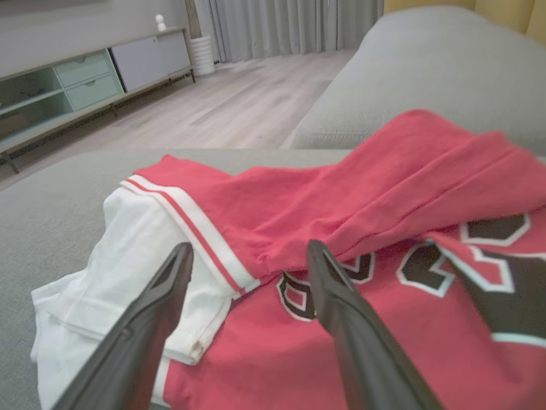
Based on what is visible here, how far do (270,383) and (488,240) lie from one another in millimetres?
125

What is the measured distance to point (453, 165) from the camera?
149 millimetres

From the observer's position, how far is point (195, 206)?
183 mm

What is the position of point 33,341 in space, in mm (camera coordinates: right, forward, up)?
(-169, 172, -96)

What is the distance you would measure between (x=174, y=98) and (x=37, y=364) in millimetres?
2581

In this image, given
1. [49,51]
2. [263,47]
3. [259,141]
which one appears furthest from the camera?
[263,47]

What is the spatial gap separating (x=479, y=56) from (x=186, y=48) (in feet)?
8.605

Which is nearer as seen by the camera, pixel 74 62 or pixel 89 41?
pixel 74 62

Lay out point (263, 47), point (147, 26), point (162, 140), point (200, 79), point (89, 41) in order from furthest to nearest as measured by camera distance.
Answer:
point (263, 47)
point (200, 79)
point (147, 26)
point (89, 41)
point (162, 140)

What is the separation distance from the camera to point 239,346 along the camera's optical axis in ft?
0.470

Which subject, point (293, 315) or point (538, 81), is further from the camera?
point (538, 81)

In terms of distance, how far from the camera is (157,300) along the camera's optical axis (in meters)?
0.081

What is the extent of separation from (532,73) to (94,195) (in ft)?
2.582

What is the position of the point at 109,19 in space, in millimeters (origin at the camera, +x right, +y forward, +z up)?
(-1347, 2271, 1534)

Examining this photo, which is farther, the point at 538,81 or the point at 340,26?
the point at 340,26

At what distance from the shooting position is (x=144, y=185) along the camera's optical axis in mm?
220

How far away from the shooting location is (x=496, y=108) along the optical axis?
460mm

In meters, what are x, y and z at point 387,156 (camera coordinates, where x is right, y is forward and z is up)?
(0.065, 0.171, 0.028)

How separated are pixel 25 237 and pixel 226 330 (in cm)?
27.1

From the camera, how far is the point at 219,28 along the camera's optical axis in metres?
3.496

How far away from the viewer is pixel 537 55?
0.689 meters

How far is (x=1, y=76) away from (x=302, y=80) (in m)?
1.956

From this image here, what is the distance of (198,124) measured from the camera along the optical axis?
174.6 centimetres
